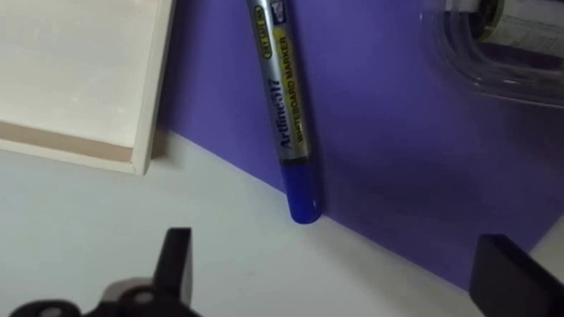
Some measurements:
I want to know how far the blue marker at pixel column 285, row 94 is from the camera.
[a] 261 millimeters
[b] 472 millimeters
a
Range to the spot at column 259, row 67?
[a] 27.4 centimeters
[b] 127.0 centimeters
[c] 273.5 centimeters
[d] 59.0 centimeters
a
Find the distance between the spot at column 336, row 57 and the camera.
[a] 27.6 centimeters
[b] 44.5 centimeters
a
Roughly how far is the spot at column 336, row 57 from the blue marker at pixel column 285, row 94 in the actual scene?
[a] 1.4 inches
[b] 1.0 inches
a
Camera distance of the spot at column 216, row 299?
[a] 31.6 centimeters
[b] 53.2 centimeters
a
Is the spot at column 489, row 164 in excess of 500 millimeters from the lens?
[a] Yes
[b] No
b
